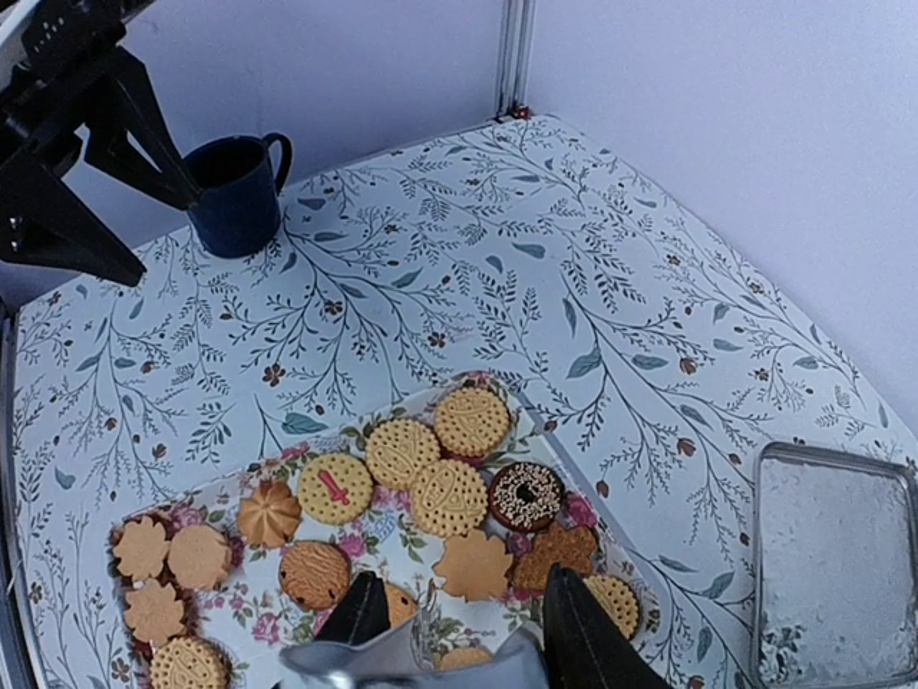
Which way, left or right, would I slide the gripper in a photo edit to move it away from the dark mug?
right

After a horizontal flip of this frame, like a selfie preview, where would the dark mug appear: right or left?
right

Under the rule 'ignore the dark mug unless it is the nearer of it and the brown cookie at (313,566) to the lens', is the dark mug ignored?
yes

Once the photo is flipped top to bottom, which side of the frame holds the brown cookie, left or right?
left

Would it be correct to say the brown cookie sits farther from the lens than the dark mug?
no

